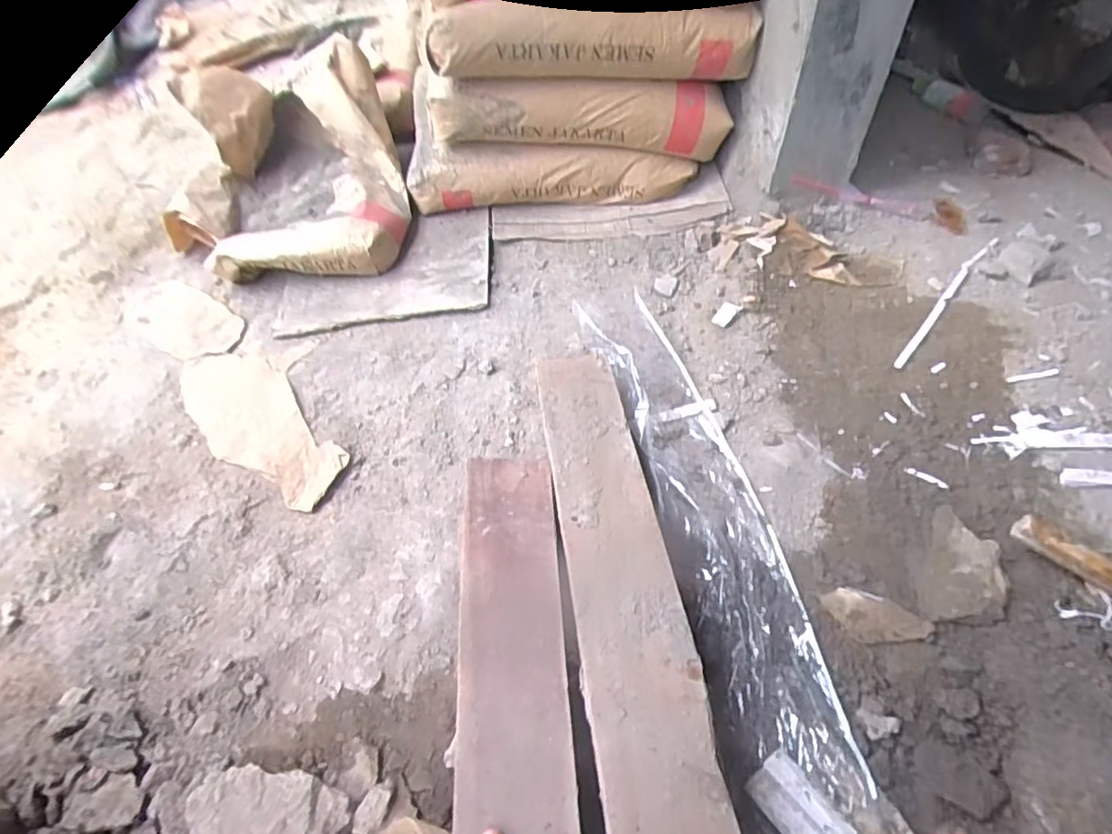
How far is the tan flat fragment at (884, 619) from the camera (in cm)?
66.3
